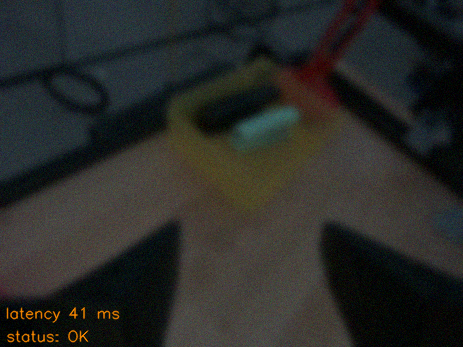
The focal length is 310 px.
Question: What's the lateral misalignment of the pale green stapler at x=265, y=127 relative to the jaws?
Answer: Right by 0.060 meters

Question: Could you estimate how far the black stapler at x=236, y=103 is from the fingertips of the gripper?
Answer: 0.403 meters

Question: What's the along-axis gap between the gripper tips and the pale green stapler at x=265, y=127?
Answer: 0.384 meters

